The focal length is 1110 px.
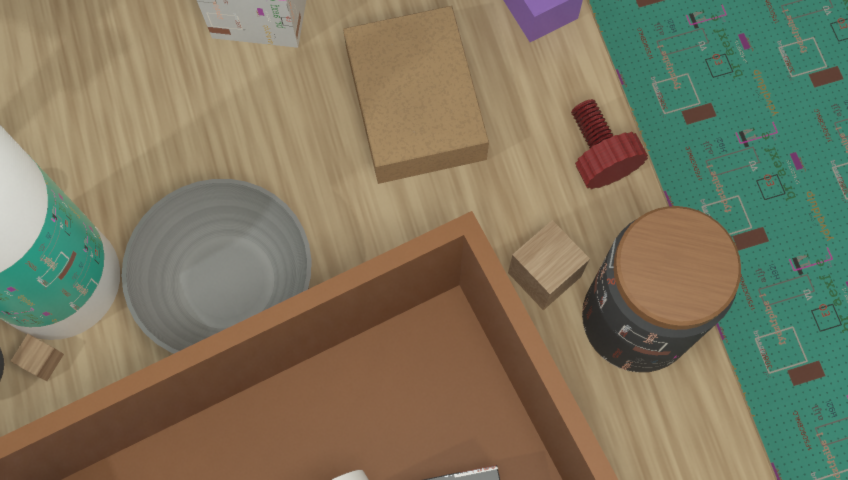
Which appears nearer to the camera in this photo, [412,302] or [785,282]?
[412,302]

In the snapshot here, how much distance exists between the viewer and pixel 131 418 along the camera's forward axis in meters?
0.683

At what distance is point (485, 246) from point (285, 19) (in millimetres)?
249

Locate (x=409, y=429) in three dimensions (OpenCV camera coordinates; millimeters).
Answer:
(-10, 128, 747)

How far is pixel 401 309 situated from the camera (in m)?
0.761

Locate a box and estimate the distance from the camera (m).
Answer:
[416, 94], 0.785 m

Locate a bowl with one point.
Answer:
(212,260)

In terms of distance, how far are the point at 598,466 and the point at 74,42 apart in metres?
0.505

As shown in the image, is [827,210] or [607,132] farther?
[827,210]

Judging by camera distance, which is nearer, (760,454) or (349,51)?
(760,454)

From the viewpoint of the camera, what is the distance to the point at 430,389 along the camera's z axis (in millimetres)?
755

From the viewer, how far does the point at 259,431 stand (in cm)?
74.7

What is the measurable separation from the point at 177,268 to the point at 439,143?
0.670 ft

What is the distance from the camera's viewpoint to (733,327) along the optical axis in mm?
1464

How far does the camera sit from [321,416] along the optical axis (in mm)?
750

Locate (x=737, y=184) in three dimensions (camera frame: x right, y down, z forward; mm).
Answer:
(432, -76, 1524)

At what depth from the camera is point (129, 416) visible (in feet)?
2.220

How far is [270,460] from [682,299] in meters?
0.296

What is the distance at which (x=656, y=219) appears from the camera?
2.125 feet
